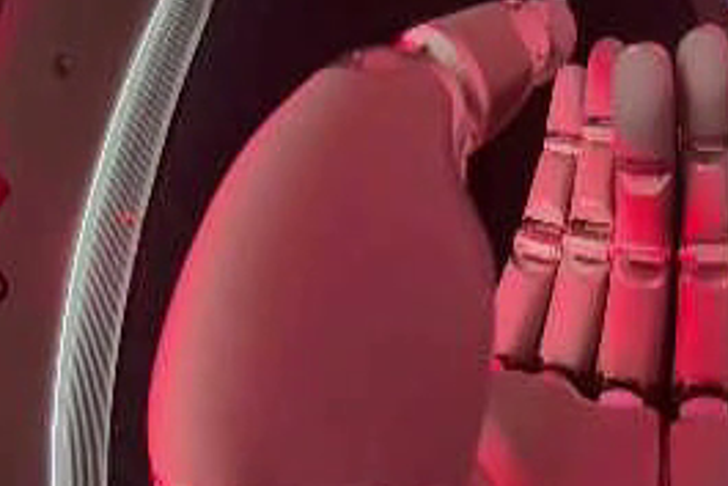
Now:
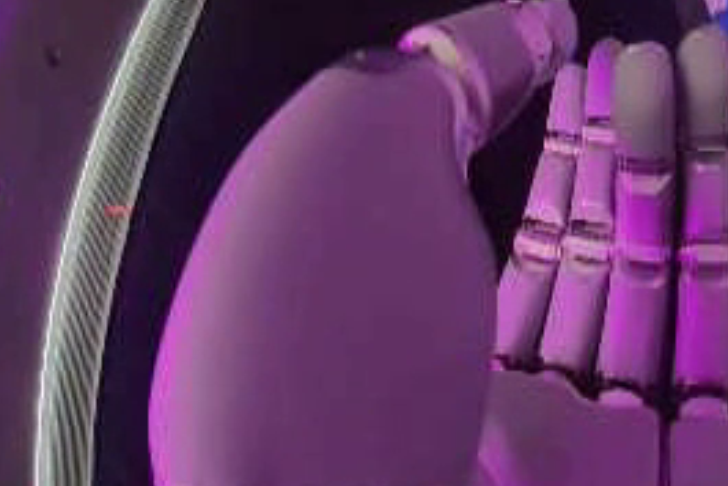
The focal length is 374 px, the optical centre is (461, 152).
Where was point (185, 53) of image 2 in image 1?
[191, 60]
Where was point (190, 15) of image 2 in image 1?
[197, 20]
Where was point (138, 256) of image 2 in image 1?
[149, 264]
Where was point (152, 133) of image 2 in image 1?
[160, 141]
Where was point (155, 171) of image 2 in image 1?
[164, 179]
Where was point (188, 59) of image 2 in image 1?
[194, 66]
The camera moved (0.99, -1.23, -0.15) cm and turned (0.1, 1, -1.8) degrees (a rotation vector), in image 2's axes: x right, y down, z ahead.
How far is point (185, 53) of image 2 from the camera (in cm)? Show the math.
Same point in image 1: (191, 60)
Lens distortion: too large to triangulate
Estimated depth ≈ 141.1 cm
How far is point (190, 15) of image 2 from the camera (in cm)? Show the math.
Same point in image 1: (197, 20)
Lens distortion: too large to triangulate
Estimated depth ≈ 138.0 cm
